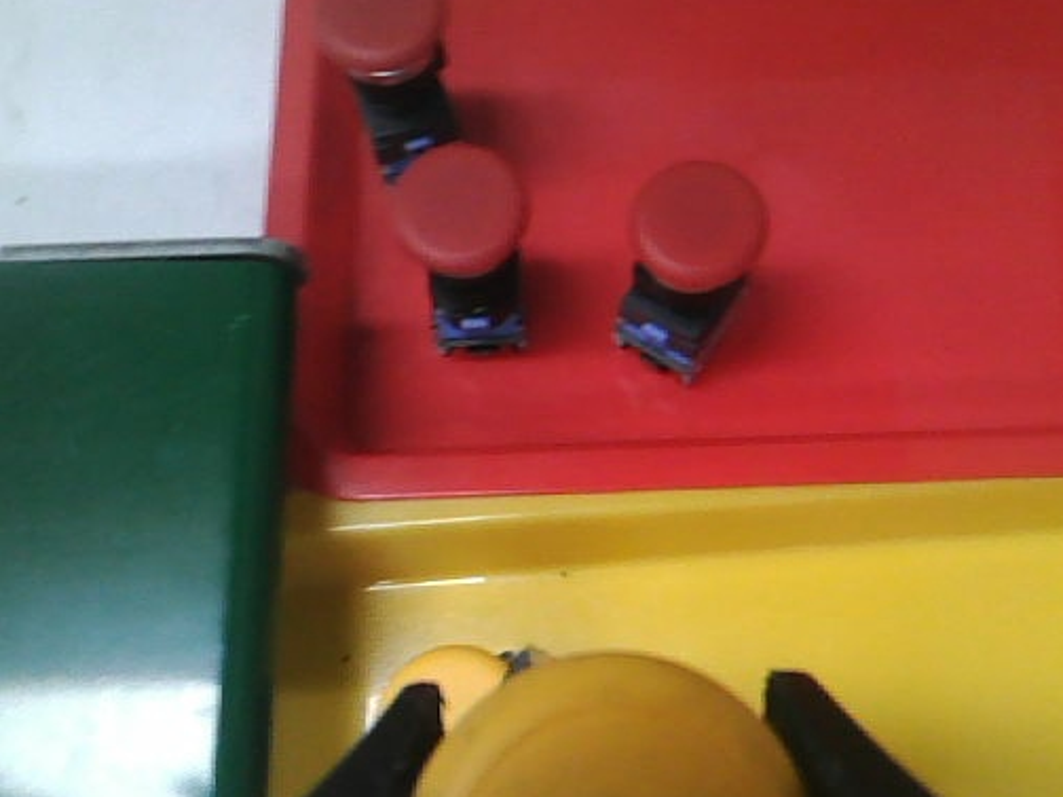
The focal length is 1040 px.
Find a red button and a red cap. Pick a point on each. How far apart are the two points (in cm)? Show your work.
Red button: at (368, 32), depth ~ 30.3 cm
Red cap: at (698, 225), depth ~ 28.6 cm
Difference in the image plane ~ 11.1 cm
Depth difference = 30.3 - 28.6 = 1.7 cm
Straight-line distance = sqrt(difference in the image plane**2 + depth difference**2) = sqrt(11.1**2 + 1.7**2) = 11.2 cm
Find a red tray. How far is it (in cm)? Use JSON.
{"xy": [1017, 275], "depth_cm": 36.7}
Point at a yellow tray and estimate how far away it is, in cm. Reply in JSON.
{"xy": [1059, 647], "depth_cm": 33.4}
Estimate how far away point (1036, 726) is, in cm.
32.7
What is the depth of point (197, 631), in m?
0.264
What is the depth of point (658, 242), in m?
0.285
